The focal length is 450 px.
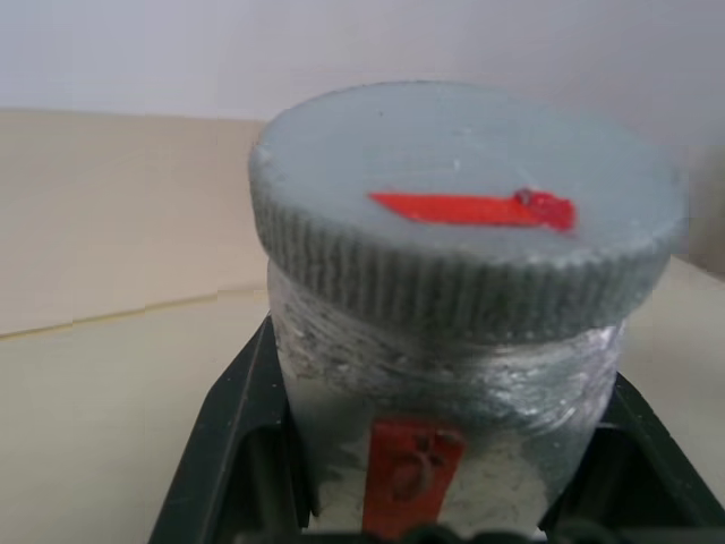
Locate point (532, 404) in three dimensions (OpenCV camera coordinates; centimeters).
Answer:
(2.0, 1.6, 5.4)

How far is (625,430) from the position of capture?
0.061 metres

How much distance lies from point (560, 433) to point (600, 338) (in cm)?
1.3

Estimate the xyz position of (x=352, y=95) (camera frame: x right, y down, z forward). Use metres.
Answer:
(-0.001, -0.026, 0.066)

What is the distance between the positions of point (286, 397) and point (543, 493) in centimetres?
3.8

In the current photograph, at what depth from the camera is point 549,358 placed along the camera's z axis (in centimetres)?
5.2

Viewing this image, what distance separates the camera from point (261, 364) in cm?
6.9

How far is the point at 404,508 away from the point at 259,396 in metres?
0.025

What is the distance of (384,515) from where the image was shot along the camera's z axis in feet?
0.201

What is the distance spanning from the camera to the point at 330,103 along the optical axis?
0.064 m

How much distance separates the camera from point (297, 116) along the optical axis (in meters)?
0.062

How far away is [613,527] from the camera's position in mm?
61

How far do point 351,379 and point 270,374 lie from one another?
0.018 m

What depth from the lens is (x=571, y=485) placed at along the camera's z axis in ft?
0.210

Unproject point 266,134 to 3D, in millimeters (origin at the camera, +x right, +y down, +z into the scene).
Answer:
(-13, -19, 60)

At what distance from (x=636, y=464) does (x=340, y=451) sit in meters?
0.040

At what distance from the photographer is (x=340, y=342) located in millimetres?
54

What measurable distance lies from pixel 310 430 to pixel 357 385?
0.037 feet
